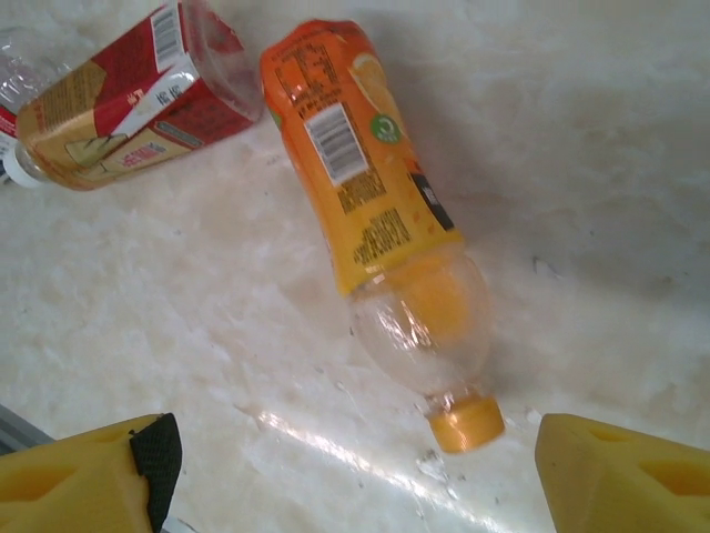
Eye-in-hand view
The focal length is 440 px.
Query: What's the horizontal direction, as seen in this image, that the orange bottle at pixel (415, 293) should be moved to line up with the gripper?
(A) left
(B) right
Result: (A) left
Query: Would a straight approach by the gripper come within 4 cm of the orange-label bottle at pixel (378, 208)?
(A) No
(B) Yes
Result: (B) Yes
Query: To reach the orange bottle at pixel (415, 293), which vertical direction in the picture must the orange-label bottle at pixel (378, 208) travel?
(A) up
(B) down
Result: (B) down
